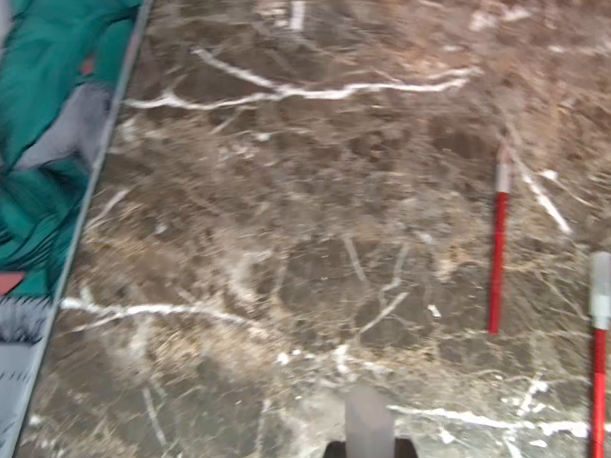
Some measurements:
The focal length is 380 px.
Question: Give me the range from the camera to pixel <274, 286>.
Answer: 0.293 meters

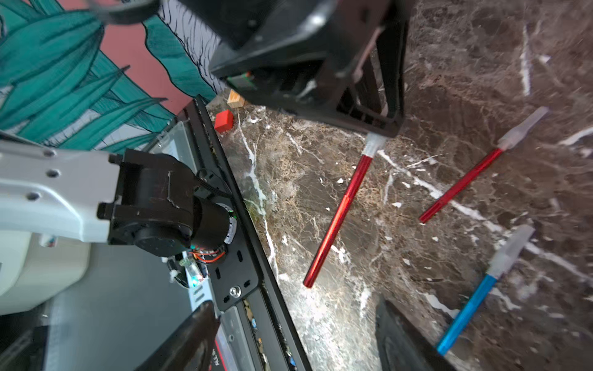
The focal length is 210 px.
Question: Give me the range from the camera to the small red block @ <223, 121>.
Answer: 0.378 meters

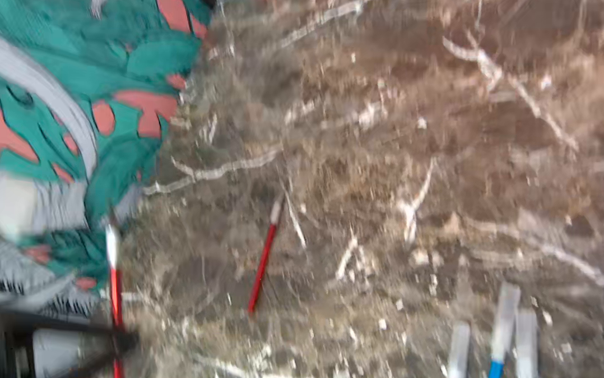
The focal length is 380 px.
Question: Give me the range from the camera to pixel <541, 312>.
Answer: 0.231 meters

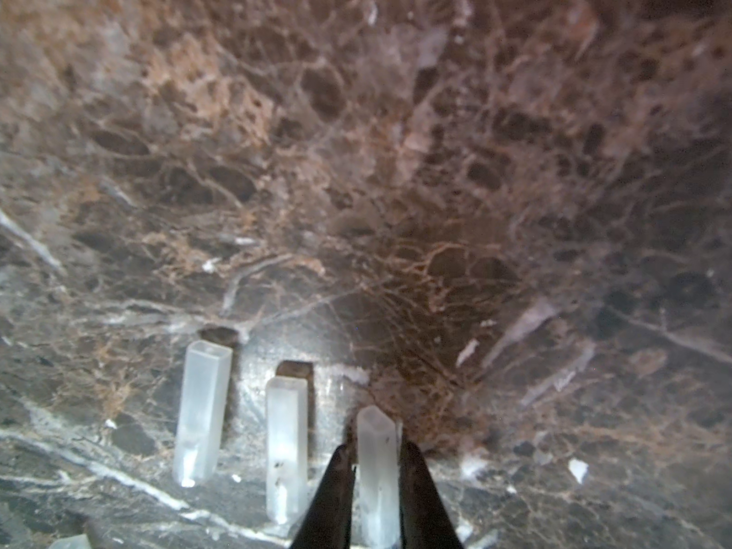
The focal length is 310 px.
Question: Give me the range from the camera to pixel <125, 107>.
Answer: 0.076 meters

